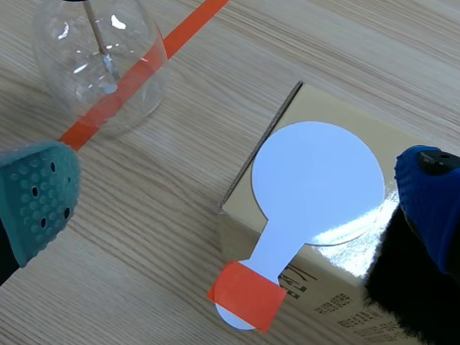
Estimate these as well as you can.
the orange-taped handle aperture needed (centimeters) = 2.1
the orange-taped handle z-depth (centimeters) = 17.1
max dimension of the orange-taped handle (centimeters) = 3.0
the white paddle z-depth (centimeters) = 20.1
